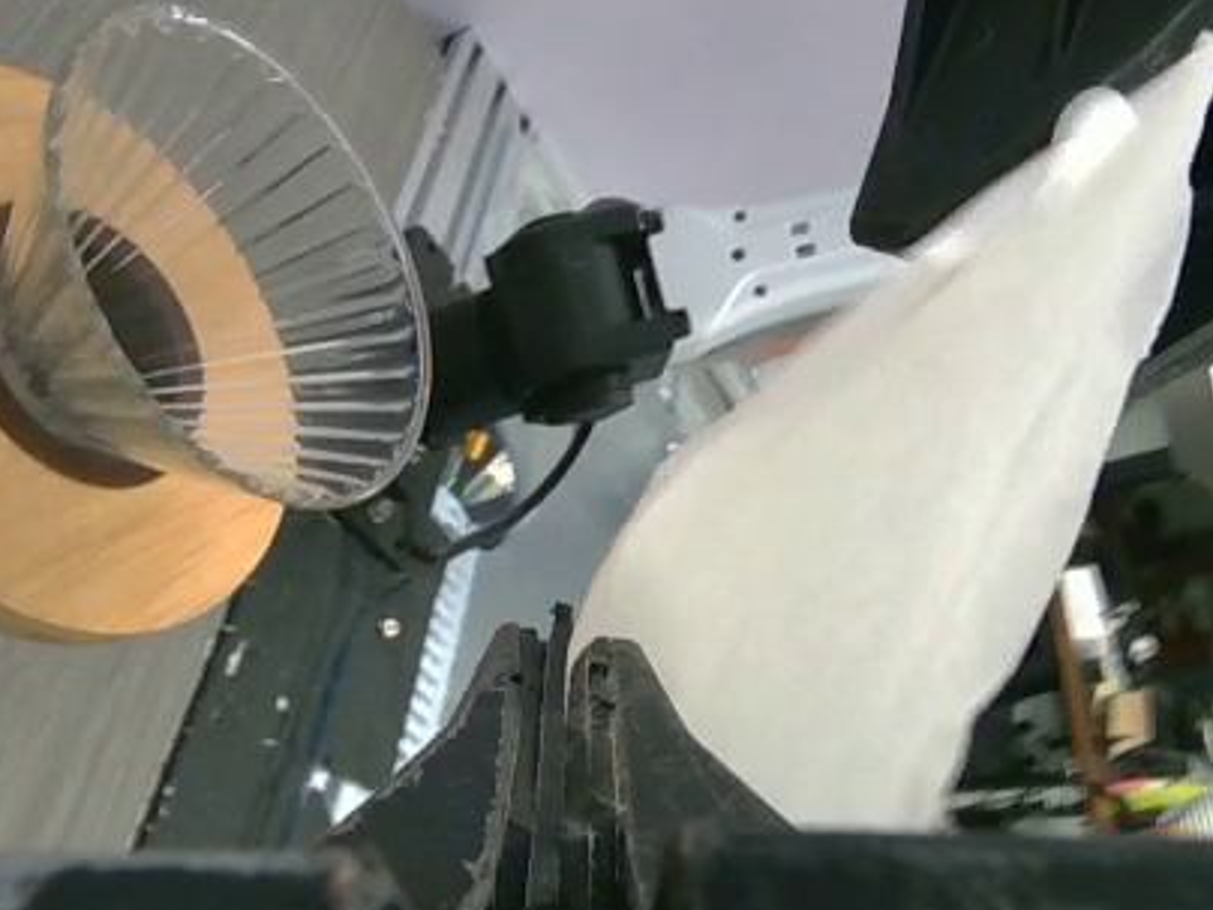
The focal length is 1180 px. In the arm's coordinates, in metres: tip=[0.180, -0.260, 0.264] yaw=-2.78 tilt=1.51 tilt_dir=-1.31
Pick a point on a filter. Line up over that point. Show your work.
Filter: pixel (923, 500)
Going straight down, the gripper lands at: (567, 649)
Error right in the picture ~ 0.013 m
Error up in the picture ~ 0.013 m
Picture right, in the arm's axes = (cos(yaw), sin(yaw)) = (cos(-2.78), sin(-2.78)) = (-0.935, -0.354)
Picture up, in the arm's axes = (-sin(yaw), cos(yaw)) = (0.354, -0.935)
Move = error right * picture right + error up * picture up = 0.013 * (-0.935, -0.354) + 0.013 * (0.354, -0.935) = (-0.008, -0.017) m
Goal = tip + move = (0.180, -0.260) + (-0.008, -0.017) = (0.172, -0.277) m
Length of the move = sqrt((-0.008)**2 + (-0.017)**2) = 0.019 m
Already lined up (within 0.02 m)? 0.019 < 0.02, so yes
